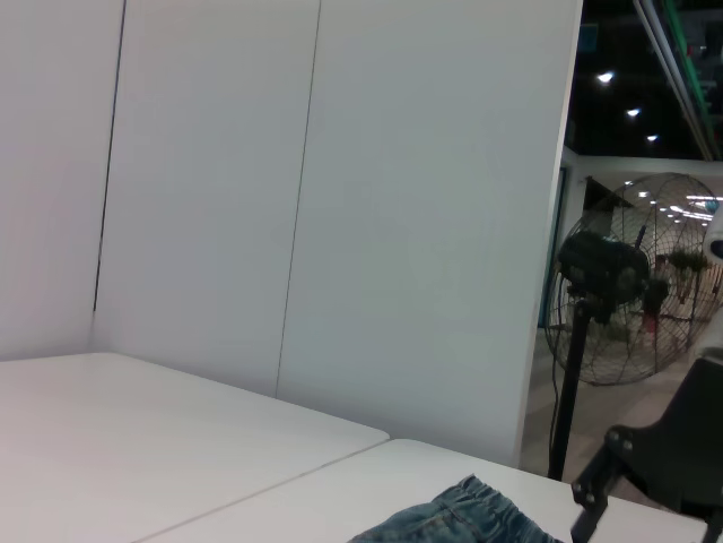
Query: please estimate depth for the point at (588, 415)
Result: 4379 mm
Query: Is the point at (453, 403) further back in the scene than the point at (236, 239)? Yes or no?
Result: no
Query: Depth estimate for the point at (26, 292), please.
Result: 1122 mm
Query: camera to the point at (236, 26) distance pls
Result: 1123 mm
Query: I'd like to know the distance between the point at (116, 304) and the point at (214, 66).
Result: 453 mm
